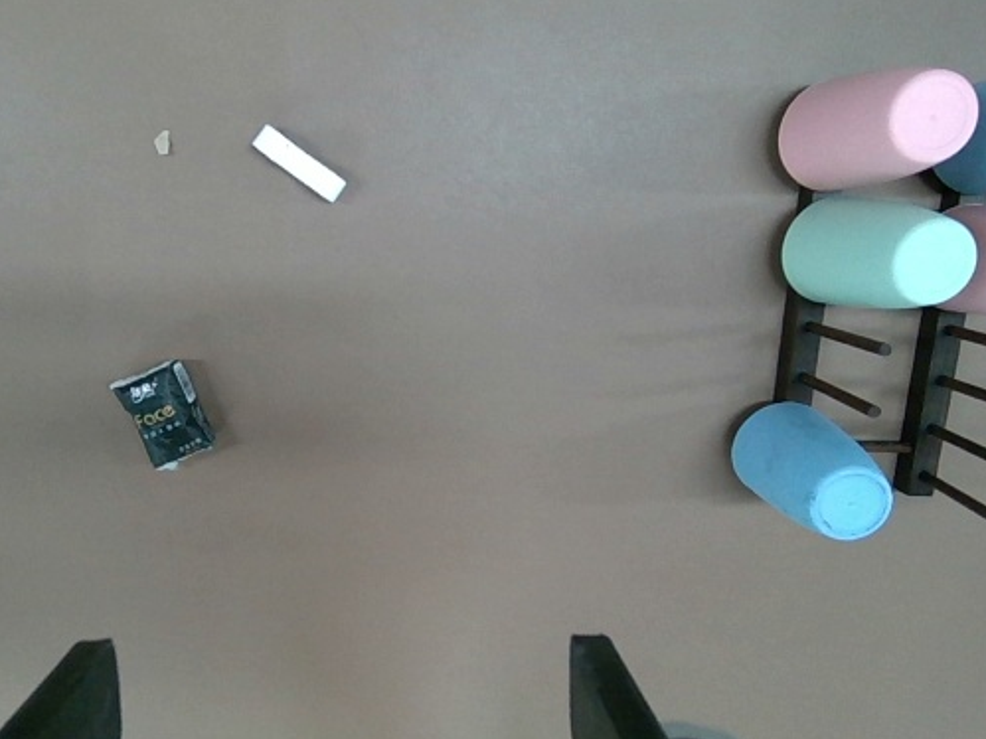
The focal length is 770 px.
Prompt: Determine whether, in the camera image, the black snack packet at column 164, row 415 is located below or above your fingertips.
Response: The black snack packet at column 164, row 415 appears above the fingertips in the camera image.

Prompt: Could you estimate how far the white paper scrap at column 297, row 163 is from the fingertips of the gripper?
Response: I estimate 17.5 in.

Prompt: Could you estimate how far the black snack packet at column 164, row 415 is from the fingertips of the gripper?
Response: I estimate 17.5 in.

